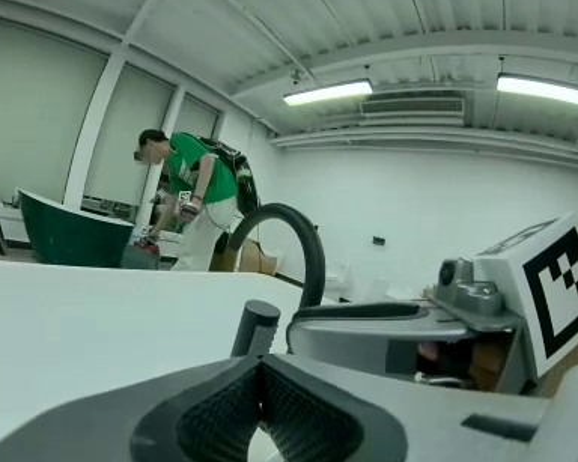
Operator: depth of the spot at pixel 309,118
Use m. No need to be exact. Leave out the unit.
Robot: 3.8
Operator: What is the depth value of the spot at pixel 330,184? Use m. No need to be exact. Leave out the unit.
Robot: 3.9
Operator: At which pixel can you see the tub, and how far away, in m?
Robot: 68,232, 1.6 m
